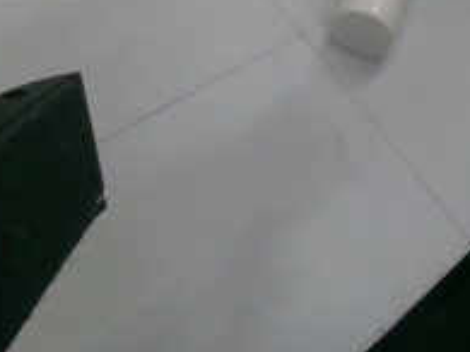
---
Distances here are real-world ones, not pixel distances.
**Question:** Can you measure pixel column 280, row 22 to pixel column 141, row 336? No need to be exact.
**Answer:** 5 in.

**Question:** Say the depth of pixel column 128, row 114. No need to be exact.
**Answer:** 7 in.

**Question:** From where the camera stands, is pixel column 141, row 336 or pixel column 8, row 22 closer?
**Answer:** Pixel column 141, row 336.

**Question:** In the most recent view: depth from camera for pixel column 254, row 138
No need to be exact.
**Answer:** 8 in.

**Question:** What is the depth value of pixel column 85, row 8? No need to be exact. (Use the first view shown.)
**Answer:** 8 in.

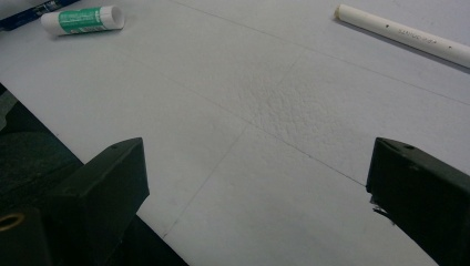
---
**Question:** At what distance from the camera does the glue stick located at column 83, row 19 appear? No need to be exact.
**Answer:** 11 in.

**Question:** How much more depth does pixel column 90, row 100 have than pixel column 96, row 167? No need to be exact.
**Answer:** 7 in.

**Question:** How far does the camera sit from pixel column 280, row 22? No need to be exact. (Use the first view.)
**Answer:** 8 in.

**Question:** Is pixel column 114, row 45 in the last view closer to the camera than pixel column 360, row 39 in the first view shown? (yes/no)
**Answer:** No.

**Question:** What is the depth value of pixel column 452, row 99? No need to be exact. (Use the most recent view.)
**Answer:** 7 in.

